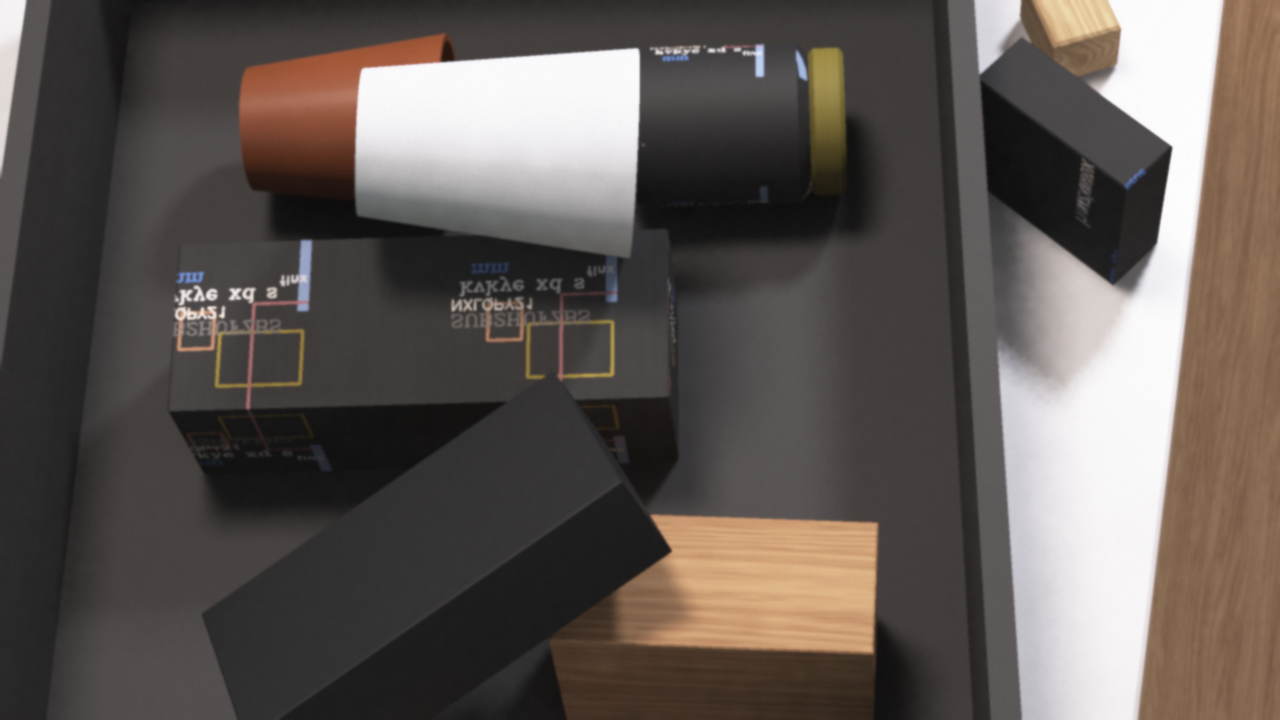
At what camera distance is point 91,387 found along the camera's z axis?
124.7cm

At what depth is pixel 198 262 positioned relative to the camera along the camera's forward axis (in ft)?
3.88

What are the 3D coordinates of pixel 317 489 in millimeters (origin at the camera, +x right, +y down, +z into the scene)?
(-137, 55, 1213)

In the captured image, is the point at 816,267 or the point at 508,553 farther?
the point at 816,267

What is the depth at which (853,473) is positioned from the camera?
119.9 cm

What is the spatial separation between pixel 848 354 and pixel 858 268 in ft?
0.14

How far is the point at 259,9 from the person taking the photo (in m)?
1.34

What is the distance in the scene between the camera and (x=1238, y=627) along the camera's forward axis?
6.909 feet

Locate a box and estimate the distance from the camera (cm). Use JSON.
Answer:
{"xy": [440, 573], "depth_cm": 104.3}

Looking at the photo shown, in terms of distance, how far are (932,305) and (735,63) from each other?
0.445 ft

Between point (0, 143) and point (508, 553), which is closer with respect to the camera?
point (508, 553)

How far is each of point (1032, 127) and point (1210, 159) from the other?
115.7 centimetres

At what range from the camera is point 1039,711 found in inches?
44.99

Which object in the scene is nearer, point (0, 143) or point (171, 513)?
point (171, 513)

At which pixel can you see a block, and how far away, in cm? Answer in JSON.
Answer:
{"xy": [732, 627], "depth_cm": 107.3}

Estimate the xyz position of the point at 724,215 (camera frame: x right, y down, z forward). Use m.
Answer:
(0.038, -0.064, 1.269)

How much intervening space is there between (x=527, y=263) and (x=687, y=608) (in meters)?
0.18

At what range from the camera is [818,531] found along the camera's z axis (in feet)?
3.58

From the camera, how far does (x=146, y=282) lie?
1.27 meters
